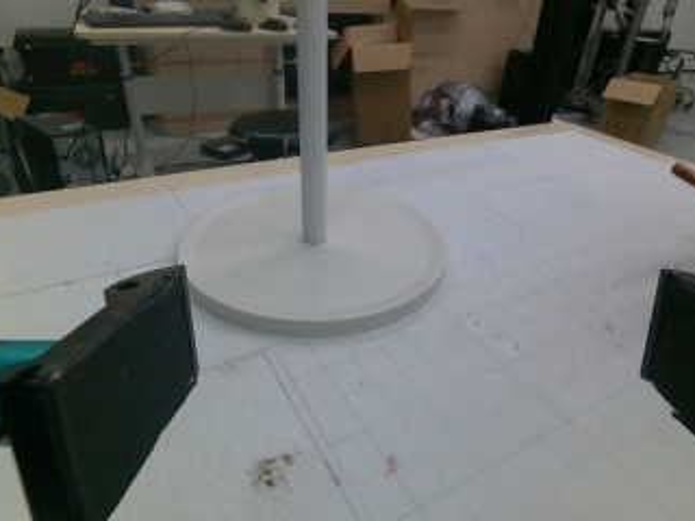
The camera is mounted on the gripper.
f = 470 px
| distance from camera to pixel [368, 66] | 2.2 m |
| pixel [283, 233] distance from viewpoint | 0.4 m |
| pixel [83, 72] distance from viewpoint | 2.6 m |
| pixel [422, 150] depth value | 0.6 m |
| Euclidean distance pixel [422, 150] to pixel [355, 363] | 0.4 m |
| depth of pixel [168, 64] | 2.2 m |
| spatial distance pixel [368, 66] to pixel [476, 44] | 1.3 m |
| estimated 3D distance, pixel [168, 64] to pixel [283, 233] | 2.1 m |
